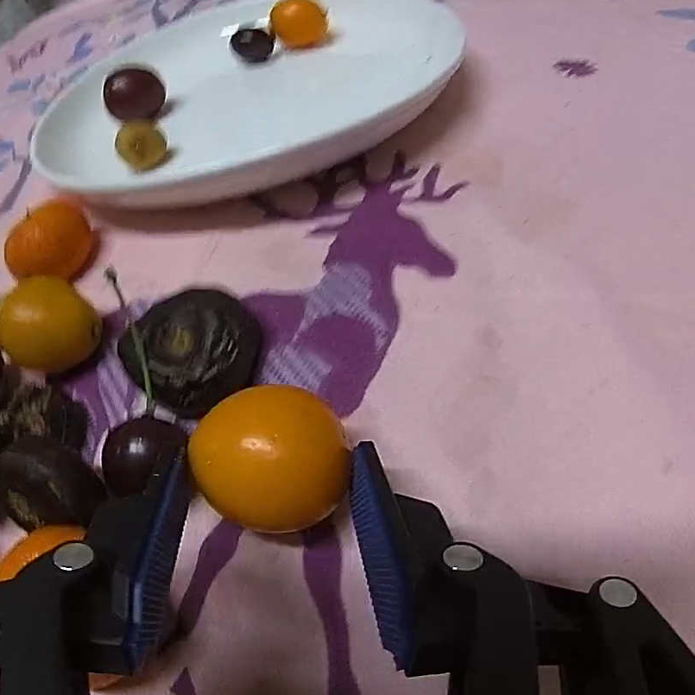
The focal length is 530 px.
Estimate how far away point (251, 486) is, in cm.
11.0
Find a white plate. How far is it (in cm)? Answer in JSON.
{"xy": [245, 130], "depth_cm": 27.3}
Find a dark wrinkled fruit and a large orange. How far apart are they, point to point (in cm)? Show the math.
Dark wrinkled fruit: at (202, 340), depth: about 16.5 cm
Large orange: at (268, 453), depth: about 11.0 cm
Gap in the image plane: about 3.0 cm
Depth gap = 16.5 - 11.0 = 5.5 cm
Total distance = sqrt(gap in the image plane^2 + depth gap^2) = sqrt(3.0^2 + 5.5^2) = 6.3 cm
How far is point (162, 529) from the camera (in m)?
0.092
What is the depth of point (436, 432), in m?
0.144
